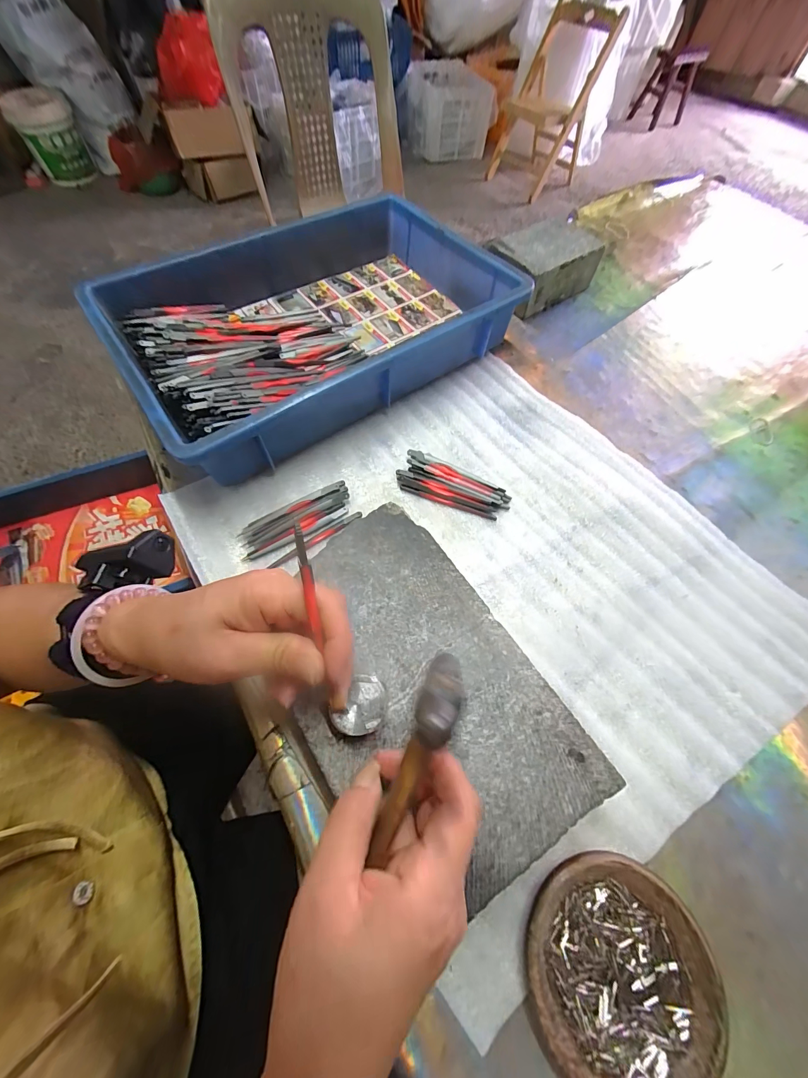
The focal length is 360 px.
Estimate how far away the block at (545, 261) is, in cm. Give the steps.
Endpoints: (485, 246), (604, 250)
True size ≈ 17.5 cm
Size in the image = sqrt((604 - 485)^2 + (250 - 246)^2) = 119 px
Depth = focal length * true size / size in the image = 360 * 17.5 / 119 = 52.9 cm
